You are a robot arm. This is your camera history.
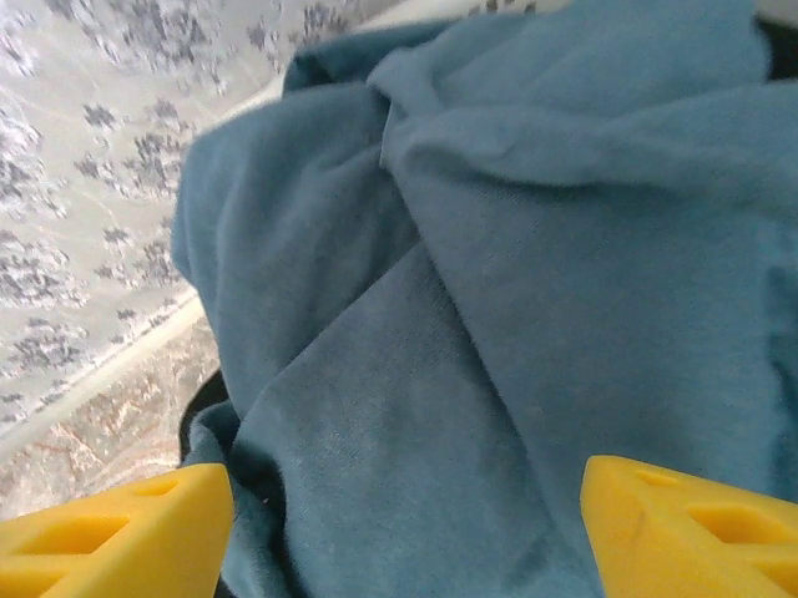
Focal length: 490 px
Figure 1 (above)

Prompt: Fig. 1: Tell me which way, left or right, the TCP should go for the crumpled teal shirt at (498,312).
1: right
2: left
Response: 1

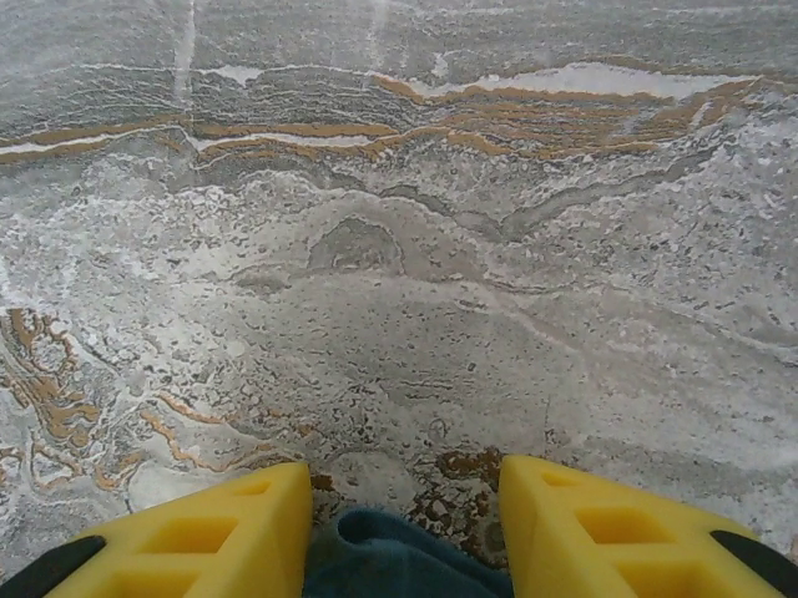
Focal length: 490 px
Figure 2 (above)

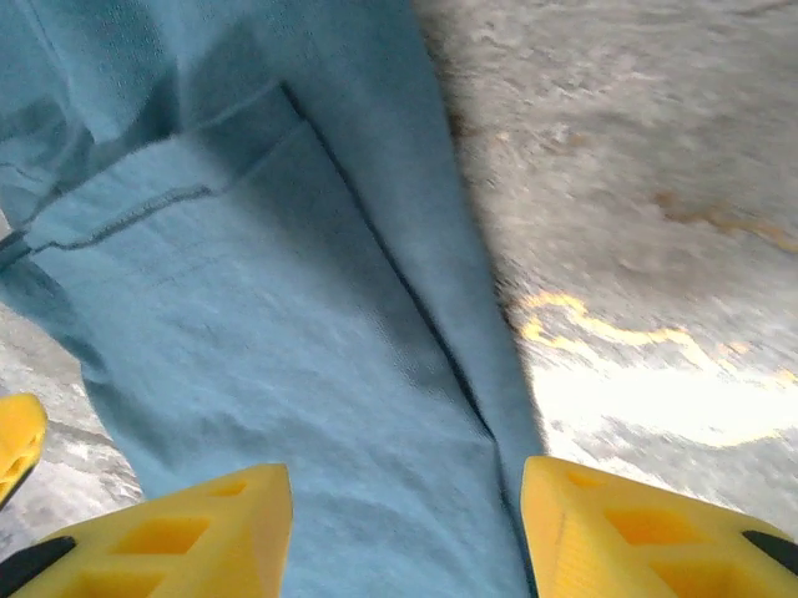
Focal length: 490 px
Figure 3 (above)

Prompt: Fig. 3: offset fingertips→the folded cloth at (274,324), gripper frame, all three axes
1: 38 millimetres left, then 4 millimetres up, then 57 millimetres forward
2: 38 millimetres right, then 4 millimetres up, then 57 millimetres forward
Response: 1

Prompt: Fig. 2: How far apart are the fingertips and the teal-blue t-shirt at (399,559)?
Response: 13 millimetres

